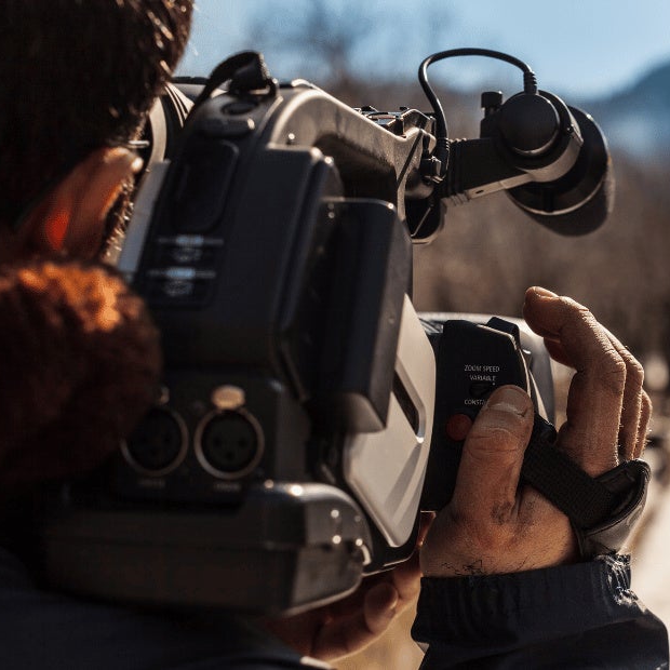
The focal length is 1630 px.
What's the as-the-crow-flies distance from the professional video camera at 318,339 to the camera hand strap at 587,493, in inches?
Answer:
Roughly 8.5 in in a straight line.
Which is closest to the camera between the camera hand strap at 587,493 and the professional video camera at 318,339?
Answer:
The professional video camera sits closer.
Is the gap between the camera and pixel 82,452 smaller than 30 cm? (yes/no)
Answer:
No.
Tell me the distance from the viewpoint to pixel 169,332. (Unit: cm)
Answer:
It's about 75.8 cm away.
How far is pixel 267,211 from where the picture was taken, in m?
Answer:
Pixel 267,211 sits about 0.773 m away.
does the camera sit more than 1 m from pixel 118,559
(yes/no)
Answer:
No.
